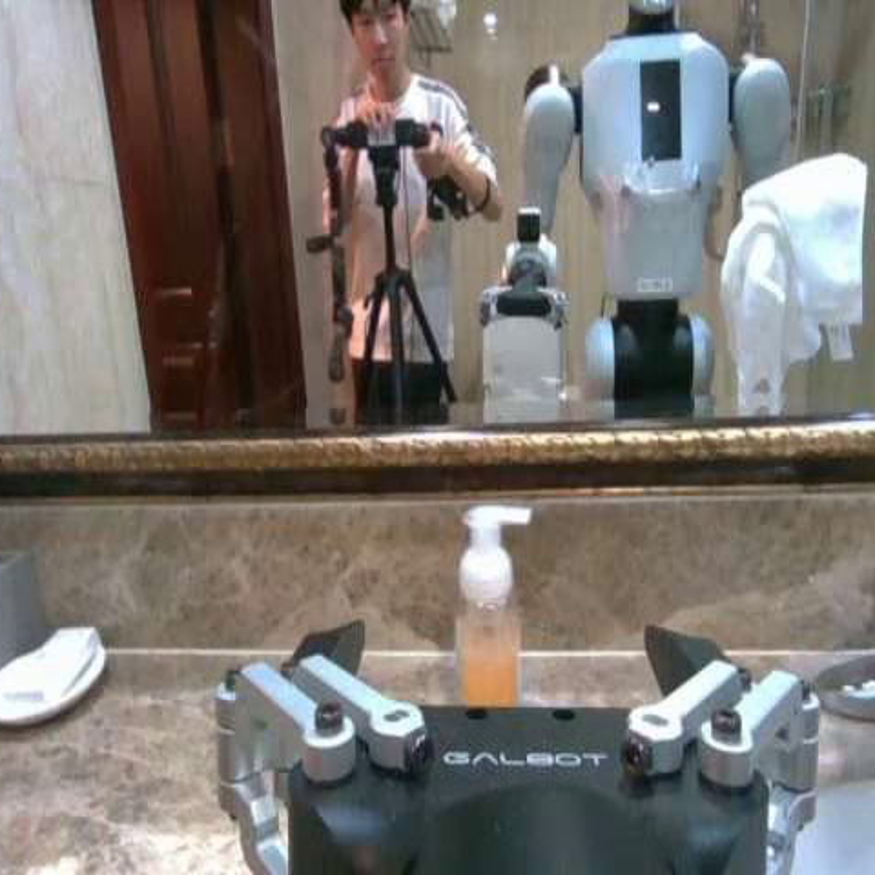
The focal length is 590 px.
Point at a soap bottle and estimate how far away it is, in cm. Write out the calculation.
Position in the image: (487, 620)
Endpoints: (461, 604), (515, 608)
Size in the image = sqrt((515 - 461)^2 + (608 - 604)^2) = 54 px
Physical size ≈ 4.3 cm
Distance from the camera = focal length * physical size / size in the image = 590 * 4.3 / 54 = 47.0 cm
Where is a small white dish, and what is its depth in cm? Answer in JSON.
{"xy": [50, 679], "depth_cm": 54.8}
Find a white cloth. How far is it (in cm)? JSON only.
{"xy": [429, 101], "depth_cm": 163.2}
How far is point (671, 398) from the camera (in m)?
1.194
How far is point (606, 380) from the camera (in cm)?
120.1
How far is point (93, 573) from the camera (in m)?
0.612
